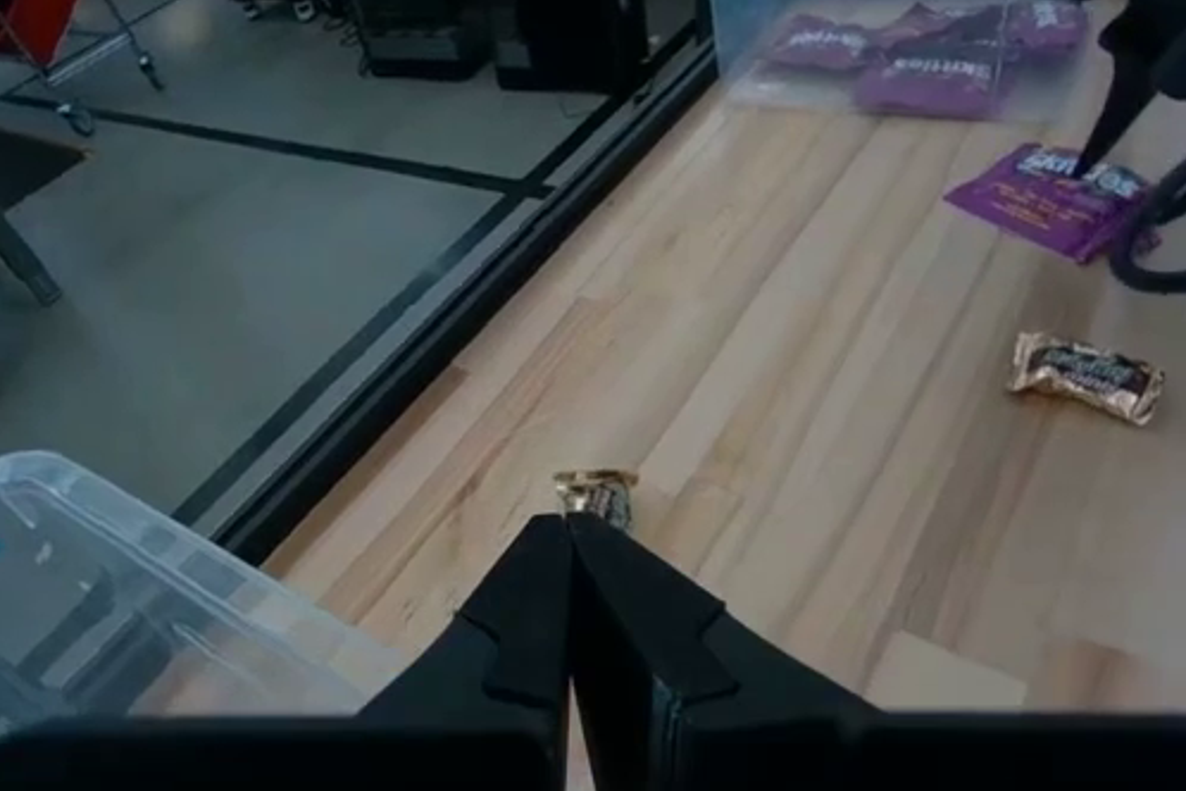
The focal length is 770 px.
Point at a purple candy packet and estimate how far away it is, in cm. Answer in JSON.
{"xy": [1060, 210], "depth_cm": 38.7}
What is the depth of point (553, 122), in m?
2.400
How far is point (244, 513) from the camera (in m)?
0.375
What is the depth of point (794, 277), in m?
0.415
